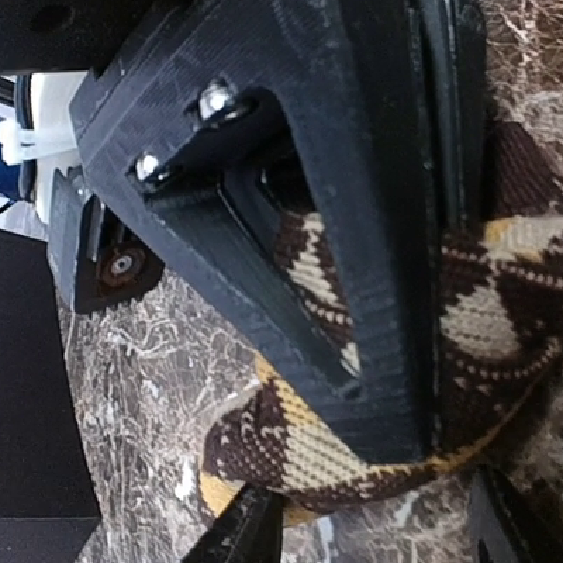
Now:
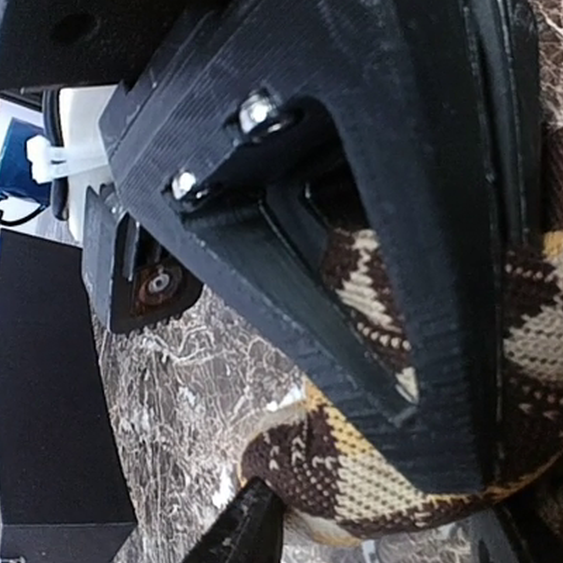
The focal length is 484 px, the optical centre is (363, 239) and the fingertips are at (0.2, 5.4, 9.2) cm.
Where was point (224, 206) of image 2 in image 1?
[184, 188]
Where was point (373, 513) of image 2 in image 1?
[319, 482]
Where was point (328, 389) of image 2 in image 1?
[277, 362]
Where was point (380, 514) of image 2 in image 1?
[326, 484]
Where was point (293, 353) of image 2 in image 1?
[246, 330]
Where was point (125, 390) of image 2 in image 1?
[90, 384]
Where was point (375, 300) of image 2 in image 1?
[322, 279]
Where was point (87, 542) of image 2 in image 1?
[52, 537]
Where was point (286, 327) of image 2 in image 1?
[239, 302]
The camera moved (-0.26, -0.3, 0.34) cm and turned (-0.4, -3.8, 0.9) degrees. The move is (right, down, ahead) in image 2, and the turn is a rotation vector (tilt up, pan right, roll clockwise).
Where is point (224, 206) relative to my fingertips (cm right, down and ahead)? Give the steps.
Same point in image 1: (184, 188)
Lens distortion: too large to triangulate
Depth by eye ≈ 7.8 cm
Right of the camera = (x - centre x) × depth / focal length = (224 - 363) × 7.8 / 484 = -2.2 cm
Down from the camera = (y - centre y) × depth / focal length = (206 - 239) × 7.8 / 484 = -0.5 cm
Offset = (right, down, depth) - fingertips = (-2.2, -0.5, 7.8) - (0.2, 5.4, 9.2) = (-2.4, -5.9, -1.4) cm
Would closing now pinch that exact spot? no
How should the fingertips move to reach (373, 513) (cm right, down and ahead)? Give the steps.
Same point in image 1: (319, 482)
Lens distortion: too large to triangulate
Depth by eye ≈ 7.7 cm
Right of the camera ≈ 0.2 cm
Down from the camera ≈ 4.8 cm
Offset = (right, down, depth) - fingertips = (0.2, 4.8, 7.7) - (0.2, 5.4, 9.2) = (0.0, -0.6, -1.5) cm
Would closing now pinch that exact spot? maybe
